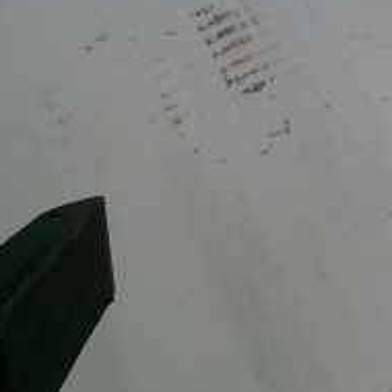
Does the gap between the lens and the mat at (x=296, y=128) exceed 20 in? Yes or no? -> no
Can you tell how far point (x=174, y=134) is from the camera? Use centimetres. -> 28.1 cm from the camera.
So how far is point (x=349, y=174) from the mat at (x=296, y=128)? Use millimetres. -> I get 44 mm.
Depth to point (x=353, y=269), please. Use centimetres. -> 25.1 cm, roughly.
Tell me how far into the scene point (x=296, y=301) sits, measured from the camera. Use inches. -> Roughly 9.8 in from the viewpoint.
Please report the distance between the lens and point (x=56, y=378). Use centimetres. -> Looks like 7.8 cm.
